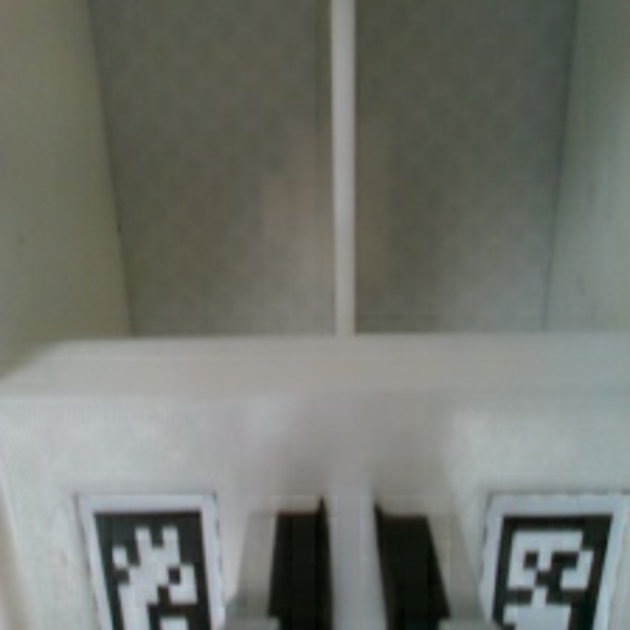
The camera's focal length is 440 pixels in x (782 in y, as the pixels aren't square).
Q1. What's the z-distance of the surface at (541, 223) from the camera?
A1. Approx. 12.3cm.

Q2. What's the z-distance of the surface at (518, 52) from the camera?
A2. Approx. 11.3cm.

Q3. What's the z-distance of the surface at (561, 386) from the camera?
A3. Approx. 7.6cm.

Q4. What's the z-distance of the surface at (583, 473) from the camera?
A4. Approx. 7.9cm.

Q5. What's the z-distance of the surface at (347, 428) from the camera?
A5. Approx. 6.7cm.

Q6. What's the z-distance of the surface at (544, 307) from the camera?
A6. Approx. 12.9cm.

